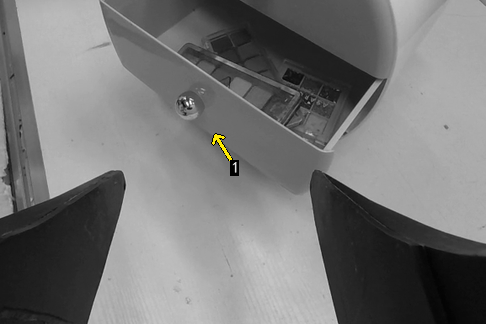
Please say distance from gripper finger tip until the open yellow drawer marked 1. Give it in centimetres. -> 14.1
